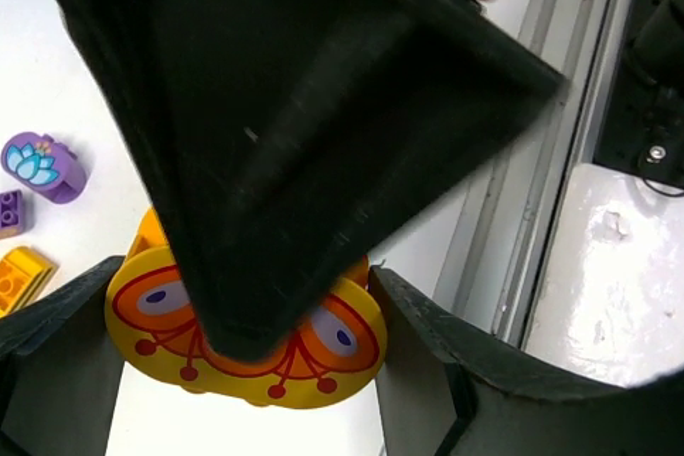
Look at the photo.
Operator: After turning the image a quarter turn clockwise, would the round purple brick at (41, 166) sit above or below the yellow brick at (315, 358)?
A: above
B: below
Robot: A
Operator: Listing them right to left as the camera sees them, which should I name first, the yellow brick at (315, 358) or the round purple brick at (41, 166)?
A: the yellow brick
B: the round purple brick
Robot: A
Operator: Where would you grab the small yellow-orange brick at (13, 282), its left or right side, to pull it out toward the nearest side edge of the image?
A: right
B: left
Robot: B
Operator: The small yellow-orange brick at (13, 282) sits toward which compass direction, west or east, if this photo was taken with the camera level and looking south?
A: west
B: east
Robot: B
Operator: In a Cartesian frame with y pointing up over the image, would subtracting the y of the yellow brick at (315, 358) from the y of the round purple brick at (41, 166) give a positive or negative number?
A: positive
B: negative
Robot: A
